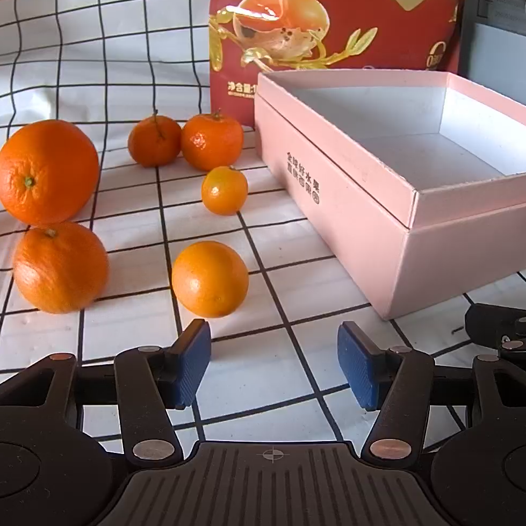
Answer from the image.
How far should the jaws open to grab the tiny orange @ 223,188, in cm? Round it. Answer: Looks like 3 centimeters.
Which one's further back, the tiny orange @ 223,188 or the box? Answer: The tiny orange lies farther out.
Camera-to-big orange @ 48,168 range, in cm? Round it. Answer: That's 21 centimeters.
